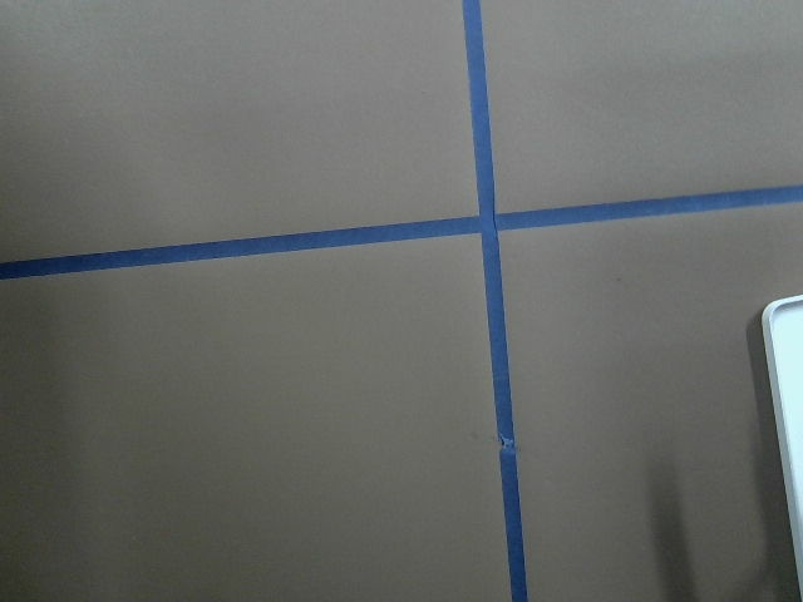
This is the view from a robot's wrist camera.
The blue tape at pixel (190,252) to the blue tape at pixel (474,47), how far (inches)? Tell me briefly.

Close to 8.0 inches.

